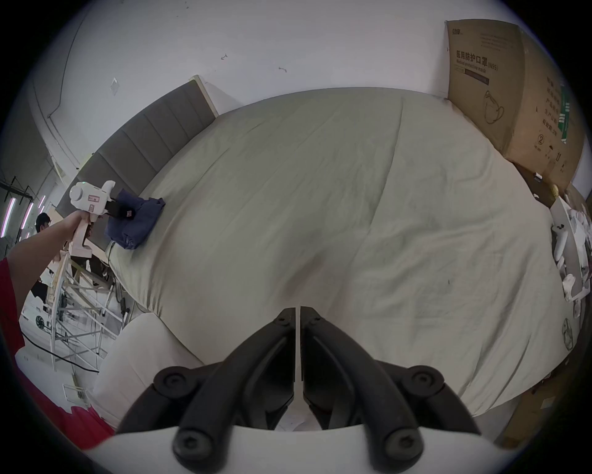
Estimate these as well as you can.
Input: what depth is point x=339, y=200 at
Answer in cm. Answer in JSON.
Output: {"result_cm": 27}
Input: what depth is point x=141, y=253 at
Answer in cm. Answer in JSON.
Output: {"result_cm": 36}
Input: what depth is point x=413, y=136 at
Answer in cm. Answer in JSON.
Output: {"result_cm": 33}
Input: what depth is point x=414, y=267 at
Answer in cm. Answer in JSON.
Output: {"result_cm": 19}
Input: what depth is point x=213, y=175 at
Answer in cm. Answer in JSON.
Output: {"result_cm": 44}
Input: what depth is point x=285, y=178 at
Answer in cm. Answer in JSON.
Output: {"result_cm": 34}
